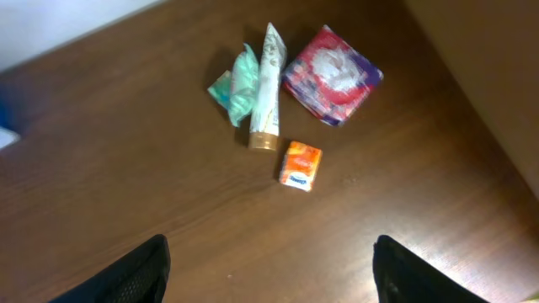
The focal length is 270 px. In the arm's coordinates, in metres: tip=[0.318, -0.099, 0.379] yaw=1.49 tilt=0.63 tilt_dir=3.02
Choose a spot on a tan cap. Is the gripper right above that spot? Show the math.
Tan cap: at (263, 140)
Spot straight below the gripper: (260, 214)
Gap right in the picture ≈ 0.002 m
Gap up in the picture ≈ 0.123 m
Picture right, in the arm's axes = (cos(yaw), sin(yaw)) = (cos(1.49), sin(1.49)) = (0.081, 0.997)
Picture up, in the arm's axes = (-sin(yaw), cos(yaw)) = (-0.997, 0.081)
Move = gap right * picture right + gap up * picture up = 0.002 * (0.081, 0.997) + 0.123 * (-0.997, 0.081) = (-0.122, 0.012) m
New position = tip + move = (0.318, -0.099) + (-0.122, 0.012) = (0.196, -0.087) m
Distance to move = sqrt((-0.122)^2 + 0.012^2) = 0.123 m
Lined up (within 0.02 m)? 0.123 >= 0.02, so no
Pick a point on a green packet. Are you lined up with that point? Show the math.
Green packet: at (232, 91)
Spot straight below the gripper: (260, 214)
Gap right in the picture ≈ -0.047 m
Gap up in the picture ≈ 0.191 m
Picture right, in the arm's axes = (cos(yaw), sin(yaw)) = (cos(1.49), sin(1.49)) = (0.081, 0.997)
Picture up, in the arm's axes = (-sin(yaw), cos(yaw)) = (-0.997, 0.081)
Move = gap right * picture right + gap up * picture up = -0.047 * (0.081, 0.997) + 0.191 * (-0.997, 0.081) = (-0.194, -0.031) m
New position = tip + move = (0.318, -0.099) + (-0.194, -0.031) = (0.124, -0.130) m
Distance to move = sqrt((-0.194)^2 + (-0.031)^2) = 0.196 m
Lined up (within 0.02 m)? 0.196 >= 0.02, so no
